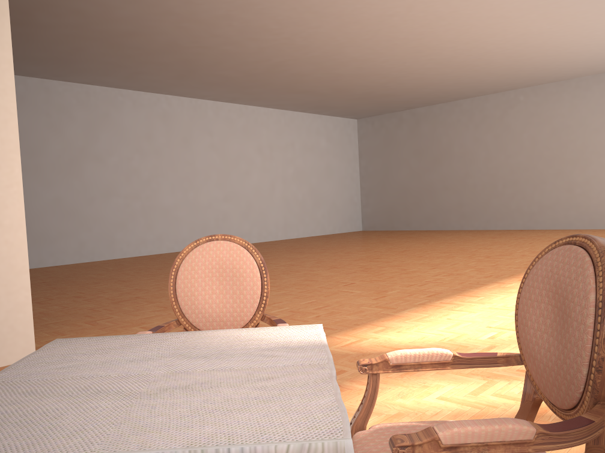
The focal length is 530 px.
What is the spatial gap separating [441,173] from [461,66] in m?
5.24

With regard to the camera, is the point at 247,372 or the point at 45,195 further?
the point at 45,195

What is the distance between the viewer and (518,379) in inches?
116

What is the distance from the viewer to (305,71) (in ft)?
38.9

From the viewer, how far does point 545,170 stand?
48.4 ft

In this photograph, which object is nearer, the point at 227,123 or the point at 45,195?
the point at 45,195

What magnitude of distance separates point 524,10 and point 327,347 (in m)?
9.03

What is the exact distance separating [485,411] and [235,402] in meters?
1.95

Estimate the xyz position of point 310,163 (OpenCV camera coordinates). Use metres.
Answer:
(0.27, -2.05, 17.36)

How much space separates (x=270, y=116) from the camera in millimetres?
16084

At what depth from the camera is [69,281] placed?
28.2ft

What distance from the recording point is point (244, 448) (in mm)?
776

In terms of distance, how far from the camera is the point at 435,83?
13863mm

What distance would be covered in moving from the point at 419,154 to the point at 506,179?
3.01 meters

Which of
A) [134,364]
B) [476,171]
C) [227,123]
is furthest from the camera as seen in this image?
[476,171]

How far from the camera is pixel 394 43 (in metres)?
10.1

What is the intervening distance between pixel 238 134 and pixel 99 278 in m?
7.50

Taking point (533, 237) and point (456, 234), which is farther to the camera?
point (456, 234)

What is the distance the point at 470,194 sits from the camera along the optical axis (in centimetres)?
1634

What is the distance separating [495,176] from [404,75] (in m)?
4.87

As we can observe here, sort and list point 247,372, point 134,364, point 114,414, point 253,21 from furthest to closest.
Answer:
point 253,21 > point 134,364 > point 247,372 > point 114,414

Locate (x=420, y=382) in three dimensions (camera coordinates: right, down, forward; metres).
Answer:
(0.66, 0.88, 2.98)

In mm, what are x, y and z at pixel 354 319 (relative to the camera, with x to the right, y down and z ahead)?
(455, 820, 4684)
